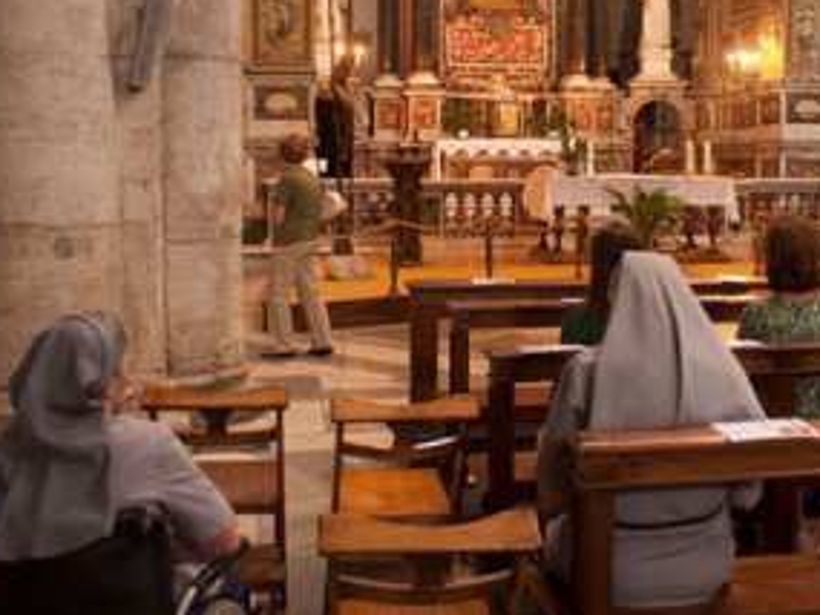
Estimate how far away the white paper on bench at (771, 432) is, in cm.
301.7
